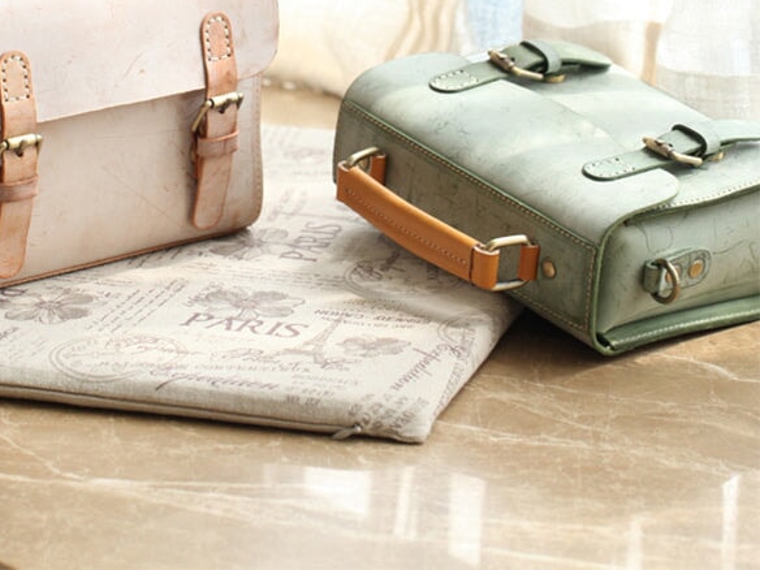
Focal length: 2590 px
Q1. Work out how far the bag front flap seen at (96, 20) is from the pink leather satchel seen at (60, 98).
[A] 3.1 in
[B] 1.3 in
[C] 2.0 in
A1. [C]

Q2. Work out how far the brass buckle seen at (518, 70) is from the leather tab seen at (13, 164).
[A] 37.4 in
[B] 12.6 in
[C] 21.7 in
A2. [B]

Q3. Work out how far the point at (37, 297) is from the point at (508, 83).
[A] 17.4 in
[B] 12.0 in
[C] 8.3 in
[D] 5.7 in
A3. [B]

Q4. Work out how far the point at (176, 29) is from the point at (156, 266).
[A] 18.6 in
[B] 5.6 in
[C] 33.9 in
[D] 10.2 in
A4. [B]

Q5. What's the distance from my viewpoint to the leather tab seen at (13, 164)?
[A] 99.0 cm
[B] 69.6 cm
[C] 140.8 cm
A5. [C]

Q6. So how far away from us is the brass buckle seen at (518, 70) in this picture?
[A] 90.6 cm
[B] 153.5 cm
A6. [B]

